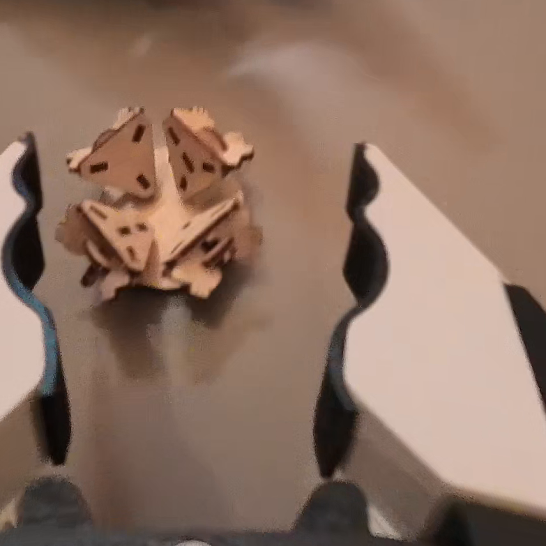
Of the spot at pixel (x=183, y=280) and the spot at pixel (x=61, y=517), which has the smaller depth? -> the spot at pixel (x=61, y=517)
Tell me the distance from the viewpoint to the spot at pixel (x=227, y=216). -> 16.8 cm
Find the distance between the spot at pixel (x=36, y=333) and the spot at pixel (x=269, y=77). -> 16.6 cm
how far is it the spot at pixel (x=397, y=510) to the spot at pixel (x=395, y=273) -> 3.4 cm
